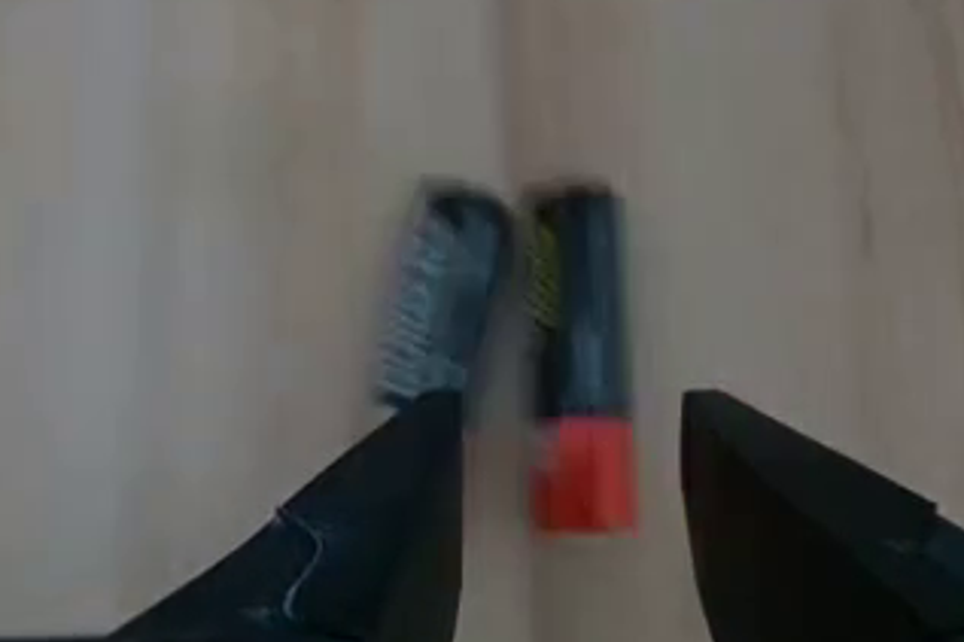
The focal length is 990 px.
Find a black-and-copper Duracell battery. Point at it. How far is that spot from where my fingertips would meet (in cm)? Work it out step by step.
Where the fingertips would meet: at (568, 434), depth ≈ 10.9 cm
Black-and-copper Duracell battery: at (579, 476), depth ≈ 13.1 cm
Forward = object depth − fingertip depth = 13.1 − 10.9 = 2.2 cm
Right of the fingertips ≈ 0.4 cm
Down from the fingertips ≈ 0.9 cm
Total distance = √(forward² + right² + down²) = √(2.2² + 0.4² + 0.9²) = 2.4 cm
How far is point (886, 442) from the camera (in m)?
0.144
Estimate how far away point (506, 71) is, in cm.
15.8
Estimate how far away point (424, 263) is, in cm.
13.9
